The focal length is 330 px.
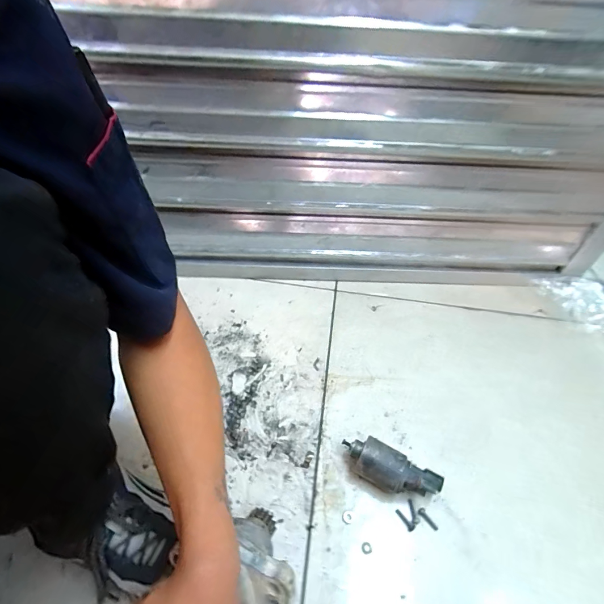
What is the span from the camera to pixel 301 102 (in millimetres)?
509

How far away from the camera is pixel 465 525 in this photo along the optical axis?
0.432m

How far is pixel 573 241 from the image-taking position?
0.682 m

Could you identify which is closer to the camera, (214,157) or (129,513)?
(129,513)

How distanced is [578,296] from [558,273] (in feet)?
0.260

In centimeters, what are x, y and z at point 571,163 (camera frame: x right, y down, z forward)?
(46.9, -24.0, 57.2)

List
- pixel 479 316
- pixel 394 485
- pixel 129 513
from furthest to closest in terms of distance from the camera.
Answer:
pixel 479 316, pixel 394 485, pixel 129 513

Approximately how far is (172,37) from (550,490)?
0.799 metres

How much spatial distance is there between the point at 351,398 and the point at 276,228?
1.189ft

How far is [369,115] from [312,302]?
1.191ft

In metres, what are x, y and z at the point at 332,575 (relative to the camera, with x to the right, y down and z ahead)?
(0.037, 0.326, 0.393)

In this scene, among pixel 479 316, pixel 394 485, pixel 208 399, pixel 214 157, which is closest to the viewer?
pixel 208 399

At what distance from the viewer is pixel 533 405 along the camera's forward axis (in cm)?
54.7

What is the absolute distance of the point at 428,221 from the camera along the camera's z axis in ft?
2.171

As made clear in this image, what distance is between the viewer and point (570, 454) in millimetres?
501

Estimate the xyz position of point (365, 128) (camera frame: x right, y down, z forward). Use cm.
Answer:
(10.3, -28.3, 53.7)

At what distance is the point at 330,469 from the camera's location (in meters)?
0.477

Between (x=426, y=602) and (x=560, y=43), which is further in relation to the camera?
(x=560, y=43)

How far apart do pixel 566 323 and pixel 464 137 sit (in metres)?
0.443

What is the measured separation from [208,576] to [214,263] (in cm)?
58.0

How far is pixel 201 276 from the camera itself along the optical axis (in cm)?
73.2

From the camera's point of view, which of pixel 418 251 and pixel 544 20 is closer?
pixel 544 20

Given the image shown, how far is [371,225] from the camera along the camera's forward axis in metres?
0.679
